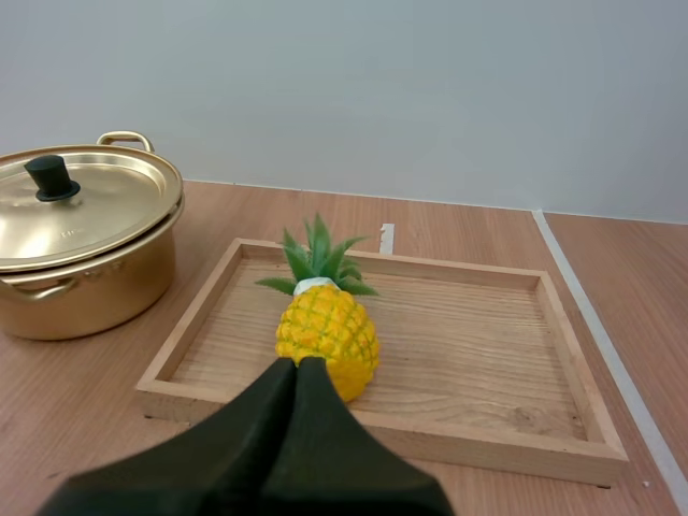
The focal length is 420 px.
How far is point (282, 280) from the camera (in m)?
0.276
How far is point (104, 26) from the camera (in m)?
0.406
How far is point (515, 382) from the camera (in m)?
0.262
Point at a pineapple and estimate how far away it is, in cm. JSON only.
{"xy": [324, 325], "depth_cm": 21.4}
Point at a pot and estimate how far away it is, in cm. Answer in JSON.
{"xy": [87, 220], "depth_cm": 27.7}
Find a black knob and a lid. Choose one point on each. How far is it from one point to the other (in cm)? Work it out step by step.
Black knob: pixel (48, 172), depth ≈ 27.7 cm
Lid: pixel (75, 201), depth ≈ 29.0 cm
Difference across the image ≈ 2.0 cm
Depth difference = 29.0 − 27.7 = 1.3 cm
Total distance = √(difference across the image² + depth difference²) = √(2.0² + 1.3²) = 2.4 cm
